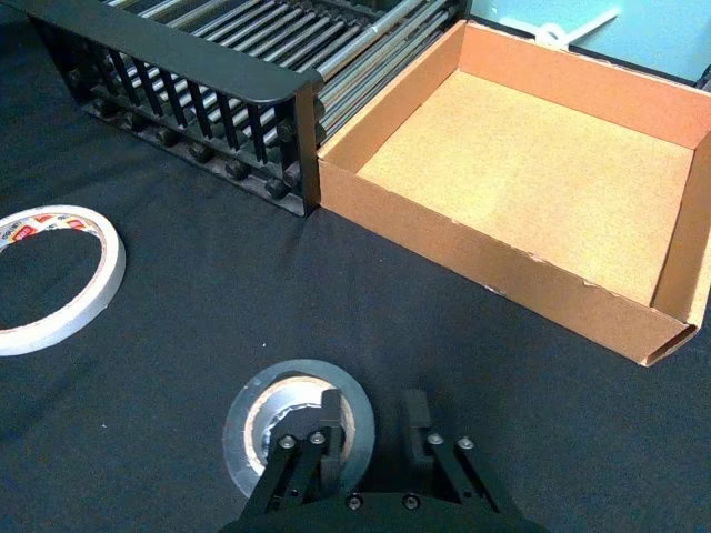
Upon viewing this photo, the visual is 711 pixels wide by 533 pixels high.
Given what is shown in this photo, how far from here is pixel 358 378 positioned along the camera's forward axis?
0.206 meters

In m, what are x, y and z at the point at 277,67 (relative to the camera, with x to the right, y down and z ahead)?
(-0.039, -0.098, 0.207)

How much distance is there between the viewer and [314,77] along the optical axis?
213 mm

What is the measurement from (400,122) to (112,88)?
20.4 cm

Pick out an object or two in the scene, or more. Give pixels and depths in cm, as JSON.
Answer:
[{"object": "silver tape", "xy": [267, 428], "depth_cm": 18.6}, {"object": "white tape", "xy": [56, 279], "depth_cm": 24.0}]

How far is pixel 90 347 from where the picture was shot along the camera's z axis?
0.215m

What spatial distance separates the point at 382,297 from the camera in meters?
0.234

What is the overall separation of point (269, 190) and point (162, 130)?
93 millimetres

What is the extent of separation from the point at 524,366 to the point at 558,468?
4.6 centimetres

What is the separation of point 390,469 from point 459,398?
0.045 meters

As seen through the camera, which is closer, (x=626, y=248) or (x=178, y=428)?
(x=178, y=428)

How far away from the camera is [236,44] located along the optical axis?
375mm

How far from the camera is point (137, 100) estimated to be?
298 mm

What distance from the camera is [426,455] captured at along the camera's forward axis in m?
0.154

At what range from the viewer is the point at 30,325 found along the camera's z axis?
0.693ft

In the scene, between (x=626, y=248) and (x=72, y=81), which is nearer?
(x=626, y=248)

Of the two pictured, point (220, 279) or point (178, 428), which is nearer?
point (178, 428)

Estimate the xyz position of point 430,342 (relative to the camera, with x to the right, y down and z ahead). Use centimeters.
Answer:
(3.6, 3.5, 21.8)
